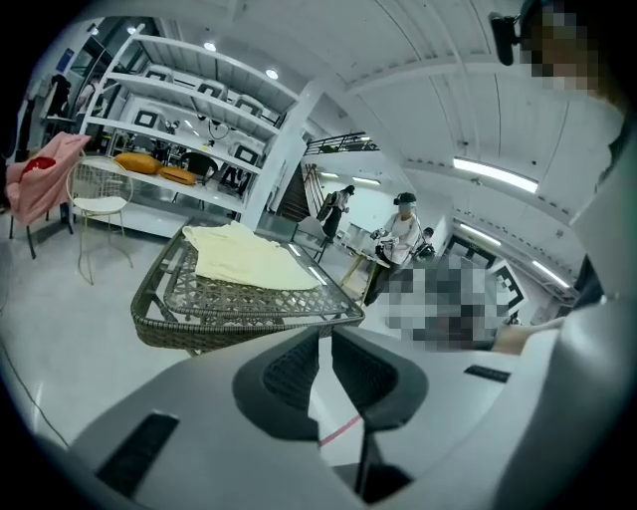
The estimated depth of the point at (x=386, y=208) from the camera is 428 cm.
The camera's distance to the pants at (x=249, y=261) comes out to 46 cm.
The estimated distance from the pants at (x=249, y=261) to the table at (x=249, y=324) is 24 cm.
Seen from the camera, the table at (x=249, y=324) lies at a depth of 28 cm.
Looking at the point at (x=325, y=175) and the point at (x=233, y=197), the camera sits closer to the point at (x=233, y=197).
